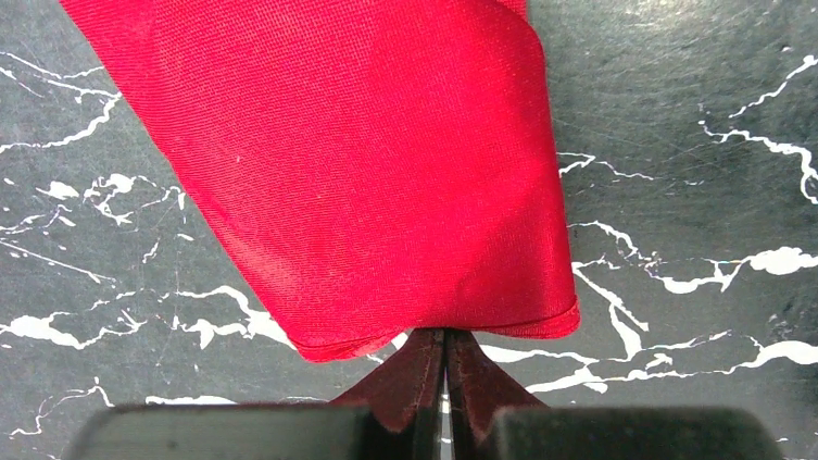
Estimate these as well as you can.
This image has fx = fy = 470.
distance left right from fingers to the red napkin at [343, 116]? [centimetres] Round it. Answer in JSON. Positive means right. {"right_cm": -2}
